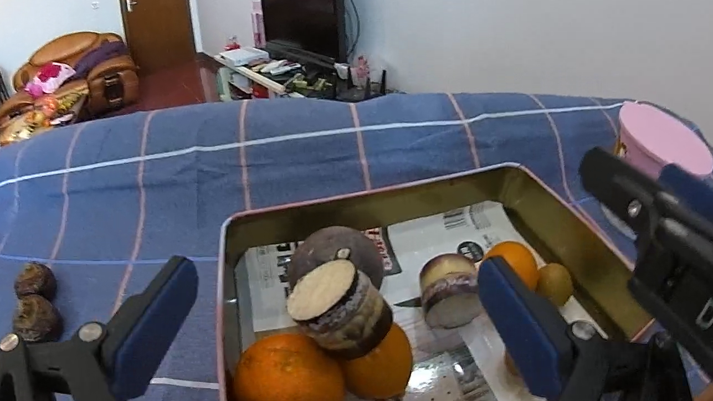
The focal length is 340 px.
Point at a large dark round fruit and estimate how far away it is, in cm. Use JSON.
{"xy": [359, 244], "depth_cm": 16.4}
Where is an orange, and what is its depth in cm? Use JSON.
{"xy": [288, 387], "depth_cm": 10.7}
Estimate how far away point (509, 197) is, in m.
0.227
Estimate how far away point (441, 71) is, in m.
1.215
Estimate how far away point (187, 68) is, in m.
3.705
